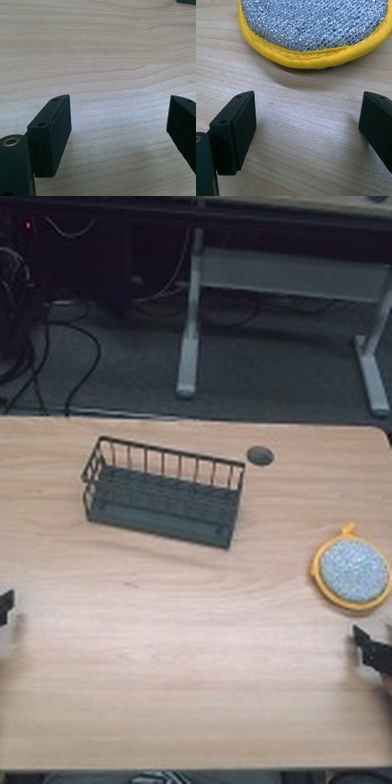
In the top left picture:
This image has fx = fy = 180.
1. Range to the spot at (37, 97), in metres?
around 0.131 metres
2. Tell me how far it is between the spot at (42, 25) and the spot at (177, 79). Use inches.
around 5.3 inches
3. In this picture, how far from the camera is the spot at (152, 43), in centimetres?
around 17.2 centimetres
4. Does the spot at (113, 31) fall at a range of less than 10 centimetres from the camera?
no
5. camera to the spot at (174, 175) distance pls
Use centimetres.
around 11.4 centimetres
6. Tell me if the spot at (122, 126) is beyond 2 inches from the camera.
yes
